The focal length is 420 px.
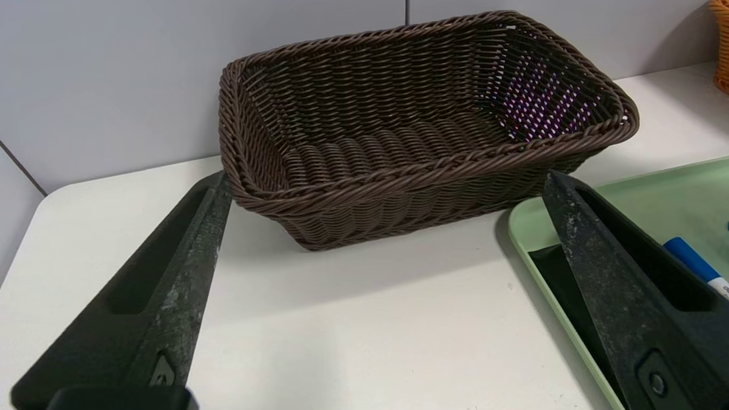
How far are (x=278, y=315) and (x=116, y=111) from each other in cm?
25.7

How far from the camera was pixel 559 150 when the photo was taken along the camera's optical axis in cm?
28.0

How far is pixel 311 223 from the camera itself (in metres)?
0.304

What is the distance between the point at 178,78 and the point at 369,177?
23.5 centimetres

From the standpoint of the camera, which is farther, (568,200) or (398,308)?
(398,308)

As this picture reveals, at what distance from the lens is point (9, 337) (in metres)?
0.318

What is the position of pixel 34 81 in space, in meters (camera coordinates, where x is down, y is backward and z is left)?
(-0.109, -0.354, 0.293)

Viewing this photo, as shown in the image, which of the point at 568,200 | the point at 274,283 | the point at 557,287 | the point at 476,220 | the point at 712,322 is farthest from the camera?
the point at 476,220

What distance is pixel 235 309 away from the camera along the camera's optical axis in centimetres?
32.3

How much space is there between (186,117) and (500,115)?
32.2 centimetres

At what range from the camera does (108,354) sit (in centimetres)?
6.5

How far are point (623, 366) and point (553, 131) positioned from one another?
32.2 centimetres

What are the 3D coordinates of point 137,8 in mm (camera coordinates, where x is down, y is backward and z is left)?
(-163, -333, 188)

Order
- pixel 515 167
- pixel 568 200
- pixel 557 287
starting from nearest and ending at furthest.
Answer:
pixel 568 200
pixel 515 167
pixel 557 287

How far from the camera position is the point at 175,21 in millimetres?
347

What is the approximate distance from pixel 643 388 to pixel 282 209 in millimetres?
211

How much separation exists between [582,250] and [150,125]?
0.419 metres

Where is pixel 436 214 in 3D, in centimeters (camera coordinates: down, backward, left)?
(0.8, -34.5, -5.9)

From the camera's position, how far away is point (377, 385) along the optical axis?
279 mm

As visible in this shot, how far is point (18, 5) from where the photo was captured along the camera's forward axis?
312 millimetres

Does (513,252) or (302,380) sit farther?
(513,252)

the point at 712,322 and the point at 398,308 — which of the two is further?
the point at 398,308

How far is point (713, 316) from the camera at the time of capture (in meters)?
0.074
